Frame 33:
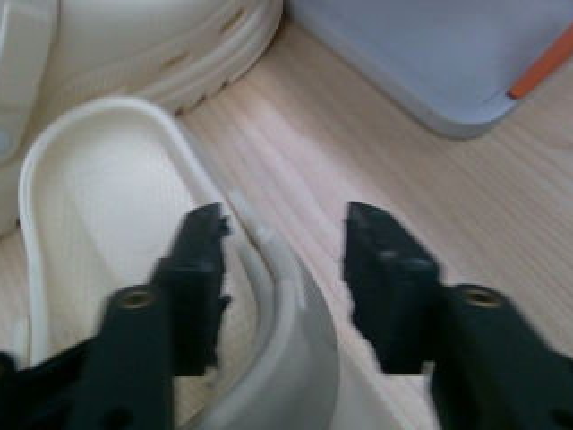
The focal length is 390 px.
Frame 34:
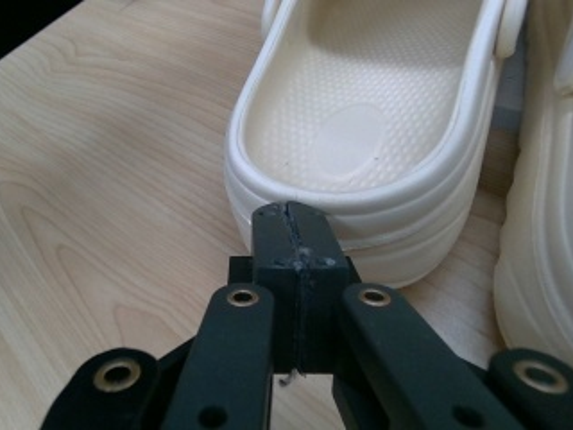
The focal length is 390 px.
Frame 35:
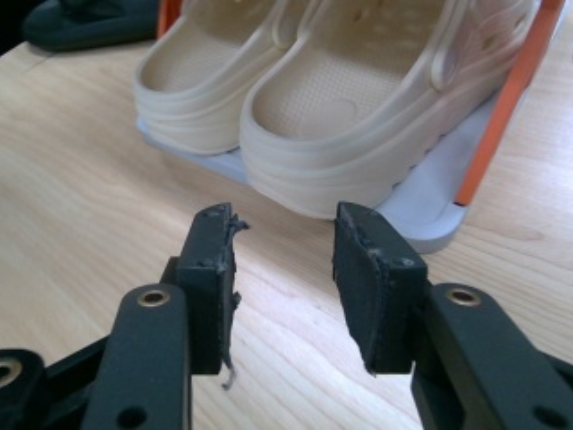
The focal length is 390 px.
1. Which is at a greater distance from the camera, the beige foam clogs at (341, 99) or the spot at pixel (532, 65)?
beige foam clogs at (341, 99)
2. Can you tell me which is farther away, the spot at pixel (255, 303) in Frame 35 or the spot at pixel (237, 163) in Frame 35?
spot at pixel (237, 163) in Frame 35
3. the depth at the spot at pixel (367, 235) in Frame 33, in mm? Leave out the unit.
88
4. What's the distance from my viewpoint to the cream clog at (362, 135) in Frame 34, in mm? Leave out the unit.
161
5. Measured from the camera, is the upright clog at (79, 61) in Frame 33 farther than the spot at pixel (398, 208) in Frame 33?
No.
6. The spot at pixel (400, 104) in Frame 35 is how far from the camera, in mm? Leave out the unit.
187
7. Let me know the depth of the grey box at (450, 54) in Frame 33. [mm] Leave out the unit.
206
